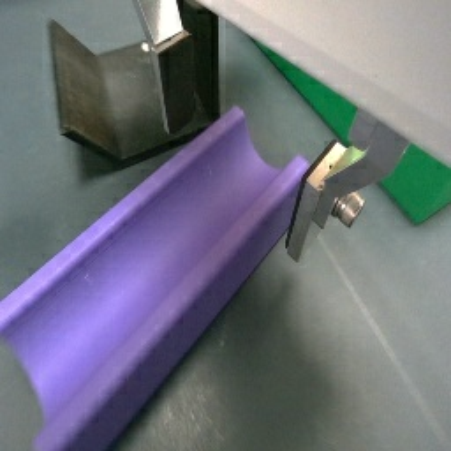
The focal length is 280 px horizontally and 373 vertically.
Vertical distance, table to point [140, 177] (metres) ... 0.00
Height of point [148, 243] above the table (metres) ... 0.02
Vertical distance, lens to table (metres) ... 0.14
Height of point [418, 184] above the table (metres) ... 0.02
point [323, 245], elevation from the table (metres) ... 0.00
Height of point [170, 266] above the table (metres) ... 0.02
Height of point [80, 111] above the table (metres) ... 0.03
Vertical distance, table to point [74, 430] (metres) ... 0.03
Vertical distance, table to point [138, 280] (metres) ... 0.02
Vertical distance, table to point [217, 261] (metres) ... 0.03
